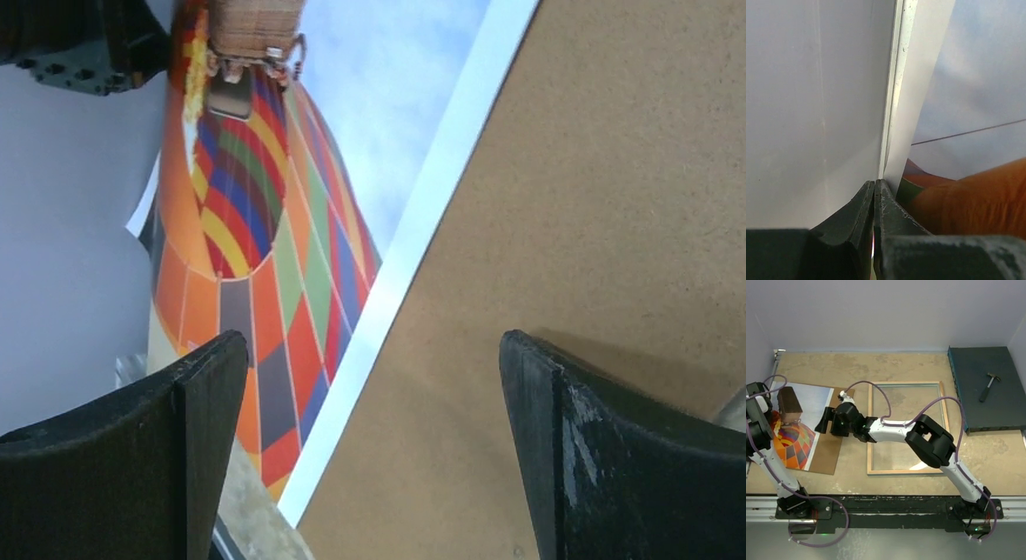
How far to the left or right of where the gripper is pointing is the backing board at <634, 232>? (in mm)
right by 65
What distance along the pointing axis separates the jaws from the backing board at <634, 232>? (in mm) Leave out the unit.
7
